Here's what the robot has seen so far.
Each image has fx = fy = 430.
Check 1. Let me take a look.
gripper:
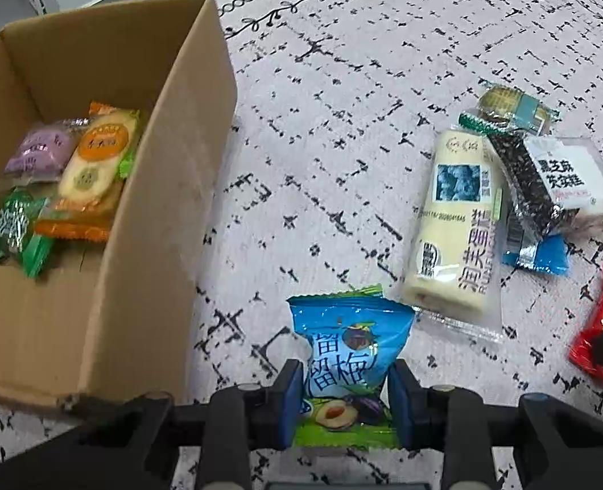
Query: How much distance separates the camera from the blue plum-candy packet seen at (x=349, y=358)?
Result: ~13.9 centimeters.
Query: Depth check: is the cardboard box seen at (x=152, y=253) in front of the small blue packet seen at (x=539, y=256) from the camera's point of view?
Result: Yes.
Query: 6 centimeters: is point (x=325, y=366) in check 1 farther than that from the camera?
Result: Yes.
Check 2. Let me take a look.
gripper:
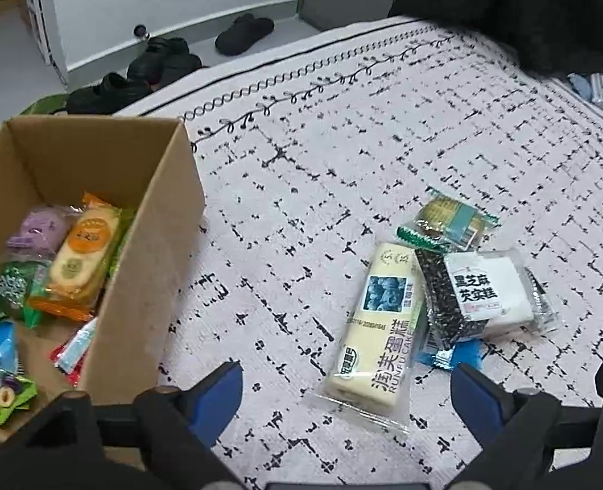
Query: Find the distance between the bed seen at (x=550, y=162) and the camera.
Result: ~39.5 centimeters.
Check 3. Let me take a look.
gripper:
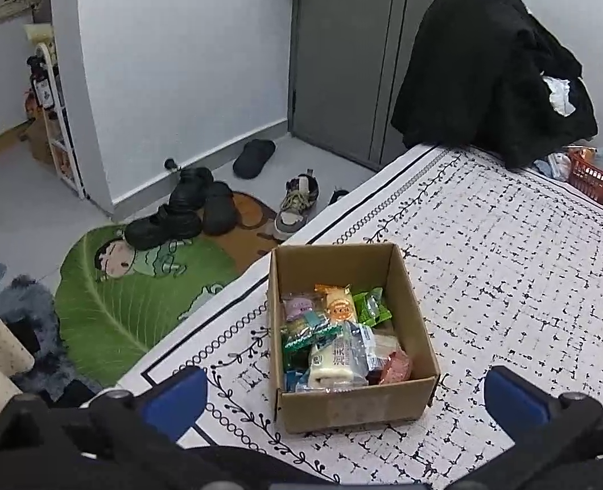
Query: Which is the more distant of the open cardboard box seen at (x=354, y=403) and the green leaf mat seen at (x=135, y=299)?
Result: The green leaf mat.
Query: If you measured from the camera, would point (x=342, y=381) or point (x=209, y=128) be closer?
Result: Point (x=342, y=381).
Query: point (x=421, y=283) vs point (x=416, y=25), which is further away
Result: Point (x=416, y=25).
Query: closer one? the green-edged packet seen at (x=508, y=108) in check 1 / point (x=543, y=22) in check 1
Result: The green-edged packet seen at (x=508, y=108) in check 1.
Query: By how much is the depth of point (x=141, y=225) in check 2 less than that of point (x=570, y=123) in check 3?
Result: 67.8 centimeters.
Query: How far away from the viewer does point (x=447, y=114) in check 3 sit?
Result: ~85.9 centimeters.
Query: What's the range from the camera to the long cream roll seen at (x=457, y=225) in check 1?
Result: ~21.0 centimeters.
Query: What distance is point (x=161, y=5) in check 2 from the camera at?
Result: ~118.7 centimeters.
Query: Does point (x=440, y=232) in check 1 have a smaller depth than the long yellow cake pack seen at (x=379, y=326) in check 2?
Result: Yes.
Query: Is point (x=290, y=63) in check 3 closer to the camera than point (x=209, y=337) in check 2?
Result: No.
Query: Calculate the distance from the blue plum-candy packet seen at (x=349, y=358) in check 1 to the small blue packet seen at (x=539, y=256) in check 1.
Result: ~14.3 centimeters.
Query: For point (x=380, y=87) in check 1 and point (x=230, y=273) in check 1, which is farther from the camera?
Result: Point (x=380, y=87) in check 1.
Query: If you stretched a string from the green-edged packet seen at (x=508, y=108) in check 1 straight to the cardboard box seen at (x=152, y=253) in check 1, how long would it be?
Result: ~23.7 centimeters.
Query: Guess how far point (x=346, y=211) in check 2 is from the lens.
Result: ~33.9 centimeters.
